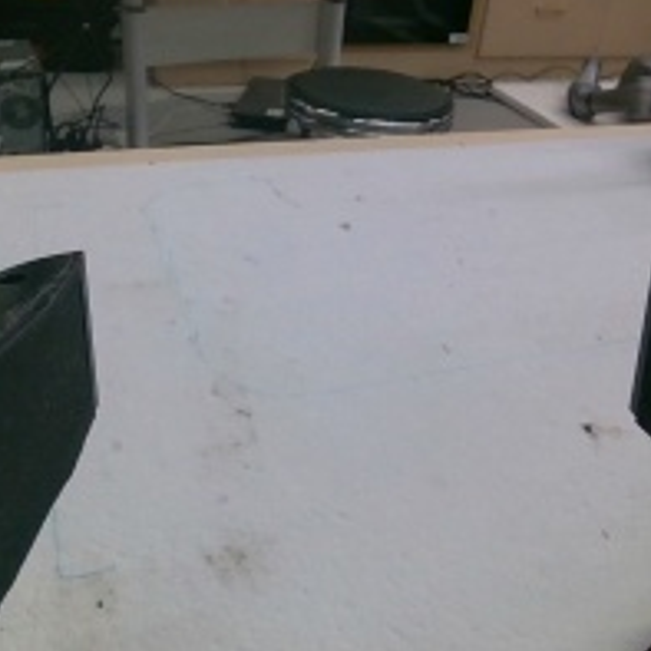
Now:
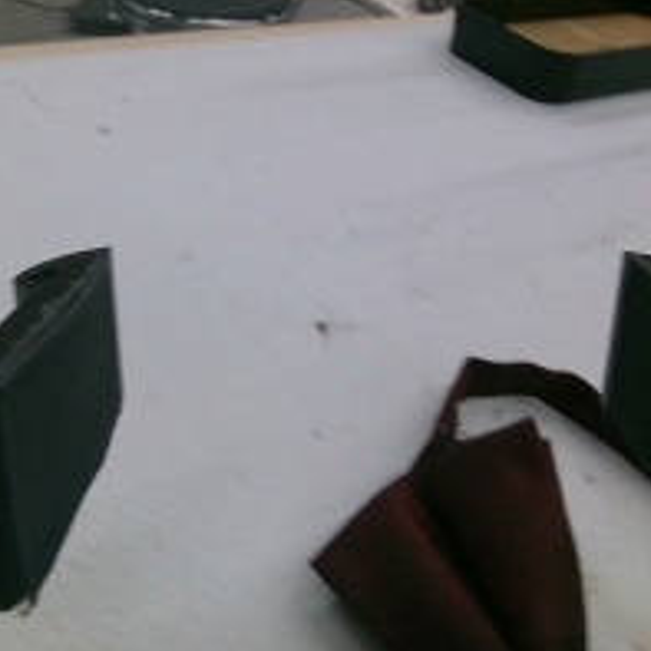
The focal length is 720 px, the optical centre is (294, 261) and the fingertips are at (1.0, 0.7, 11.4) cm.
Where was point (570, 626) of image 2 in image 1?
out of view
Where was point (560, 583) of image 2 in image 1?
out of view
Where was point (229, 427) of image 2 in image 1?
[519, 518]
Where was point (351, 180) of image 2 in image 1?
[586, 286]
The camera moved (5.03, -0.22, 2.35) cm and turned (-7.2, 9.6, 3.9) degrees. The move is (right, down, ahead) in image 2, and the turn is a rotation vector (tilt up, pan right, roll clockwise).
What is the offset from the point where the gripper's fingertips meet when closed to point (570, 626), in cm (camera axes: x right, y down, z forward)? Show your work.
Same point in image 1: out of view, so can't triangulate
Depth ≈ 14.7 cm
Right of the camera = (x - centre x) * depth / focal length = (570 - 294) * 14.7 / 720 = 5.6 cm
Down from the camera = (y - centre y) * depth / focal length = (626 - 261) * 14.7 / 720 = 7.5 cm
From the fingertips = (right, down, depth) - fingertips = (5.6, 7.5, 14.7) - (1.0, 0.7, 11.4) = (4.6, 6.8, 3.3) cm
Is that point where the fingertips would close? no
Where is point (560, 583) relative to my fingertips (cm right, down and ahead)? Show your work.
Same point in image 1: out of view, so can't triangulate
Depth ≈ 14.7 cm
Right of the camera = (x - centre x) * depth / focal length = (560 - 294) * 14.7 / 720 = 5.4 cm
Down from the camera = (y - centre y) * depth / focal length = (583 - 261) * 14.7 / 720 = 6.6 cm
From the fingertips = (right, down, depth) - fingertips = (5.4, 6.6, 14.7) - (1.0, 0.7, 11.4) = (4.4, 5.9, 3.3) cm
Is that point where the fingertips would close? no
